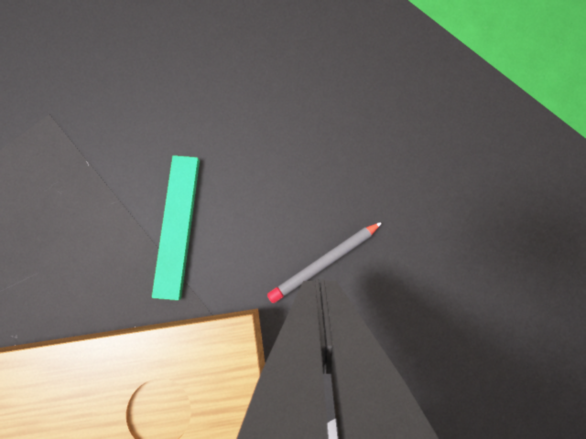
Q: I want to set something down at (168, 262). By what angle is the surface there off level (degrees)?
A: 0
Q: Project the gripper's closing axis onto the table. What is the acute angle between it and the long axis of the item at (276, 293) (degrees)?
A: 34
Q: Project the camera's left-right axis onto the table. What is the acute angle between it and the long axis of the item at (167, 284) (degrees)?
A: 85
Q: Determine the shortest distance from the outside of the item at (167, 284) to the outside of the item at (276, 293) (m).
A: 0.06
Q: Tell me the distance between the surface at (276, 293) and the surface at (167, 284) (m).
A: 0.07
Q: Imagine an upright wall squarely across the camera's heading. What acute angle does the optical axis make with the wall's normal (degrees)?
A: 81
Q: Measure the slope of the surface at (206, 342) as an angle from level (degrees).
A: 0
